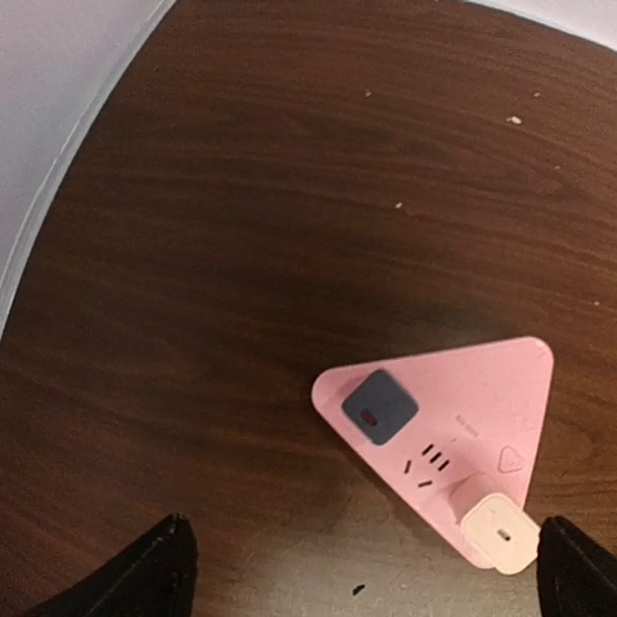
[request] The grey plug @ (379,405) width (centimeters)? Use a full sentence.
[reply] The breadth of the grey plug @ (379,405) is about 2.7 cm.
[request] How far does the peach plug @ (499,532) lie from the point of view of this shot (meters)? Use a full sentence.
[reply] Seen from the camera, the peach plug @ (499,532) lies at a depth of 0.178 m.
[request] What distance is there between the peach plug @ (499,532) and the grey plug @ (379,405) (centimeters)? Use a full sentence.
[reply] The distance separating the peach plug @ (499,532) and the grey plug @ (379,405) is roughly 8.3 cm.
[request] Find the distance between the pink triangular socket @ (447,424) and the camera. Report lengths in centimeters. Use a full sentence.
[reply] Measured from the camera, the pink triangular socket @ (447,424) is 22.4 cm away.
